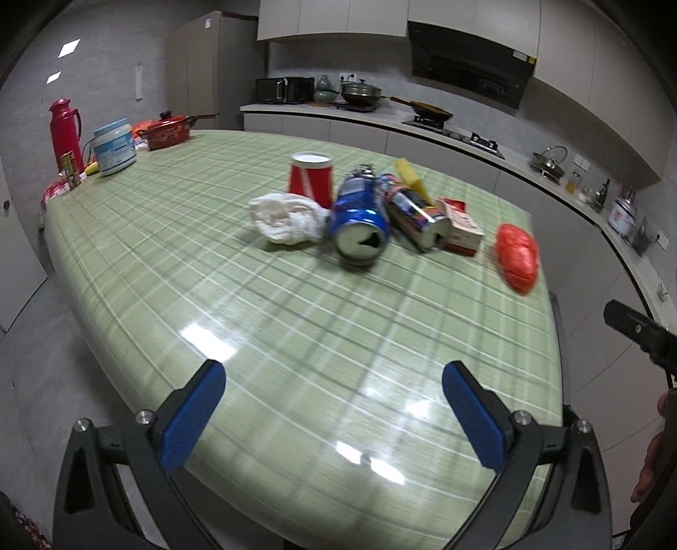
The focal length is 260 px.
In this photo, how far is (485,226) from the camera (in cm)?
37.6

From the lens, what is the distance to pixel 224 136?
0.677 m

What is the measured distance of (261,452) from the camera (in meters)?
0.136

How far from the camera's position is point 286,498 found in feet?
0.387

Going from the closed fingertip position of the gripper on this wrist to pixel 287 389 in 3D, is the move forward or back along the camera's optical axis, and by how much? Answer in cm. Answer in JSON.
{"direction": "forward", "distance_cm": 4.1}

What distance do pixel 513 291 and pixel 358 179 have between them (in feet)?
0.792

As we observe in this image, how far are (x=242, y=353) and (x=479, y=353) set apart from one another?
0.204 metres

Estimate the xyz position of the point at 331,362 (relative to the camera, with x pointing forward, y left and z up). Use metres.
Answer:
(0.190, -0.001, -0.056)

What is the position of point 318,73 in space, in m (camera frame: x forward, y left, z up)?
(1.743, 0.111, 1.944)

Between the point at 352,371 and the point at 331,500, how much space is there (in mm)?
96

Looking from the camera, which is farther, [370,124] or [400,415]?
[370,124]

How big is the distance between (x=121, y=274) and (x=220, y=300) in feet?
0.490

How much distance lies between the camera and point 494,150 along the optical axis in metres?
1.296

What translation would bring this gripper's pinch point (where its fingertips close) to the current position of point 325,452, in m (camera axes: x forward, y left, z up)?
(0.009, 0.003, -0.068)

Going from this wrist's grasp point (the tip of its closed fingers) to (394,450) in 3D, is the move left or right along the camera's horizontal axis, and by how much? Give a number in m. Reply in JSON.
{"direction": "right", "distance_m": 0.042}

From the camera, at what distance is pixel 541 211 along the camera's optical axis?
1205mm

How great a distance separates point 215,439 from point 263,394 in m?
0.049

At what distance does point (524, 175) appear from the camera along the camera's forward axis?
1.152 meters

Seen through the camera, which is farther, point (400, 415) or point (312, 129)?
point (312, 129)

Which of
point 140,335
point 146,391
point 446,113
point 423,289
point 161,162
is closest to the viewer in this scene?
point 146,391

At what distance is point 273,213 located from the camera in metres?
0.272

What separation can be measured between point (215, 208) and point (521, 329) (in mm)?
426

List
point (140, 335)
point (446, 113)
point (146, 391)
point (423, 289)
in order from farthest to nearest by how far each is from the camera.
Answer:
1. point (446, 113)
2. point (423, 289)
3. point (140, 335)
4. point (146, 391)

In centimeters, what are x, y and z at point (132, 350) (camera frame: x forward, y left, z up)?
(17.2, 17.3, -5.4)

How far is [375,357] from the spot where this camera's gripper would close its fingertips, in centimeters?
7.6

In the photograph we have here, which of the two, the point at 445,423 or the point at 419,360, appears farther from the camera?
the point at 419,360

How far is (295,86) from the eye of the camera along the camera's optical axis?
162.1 cm
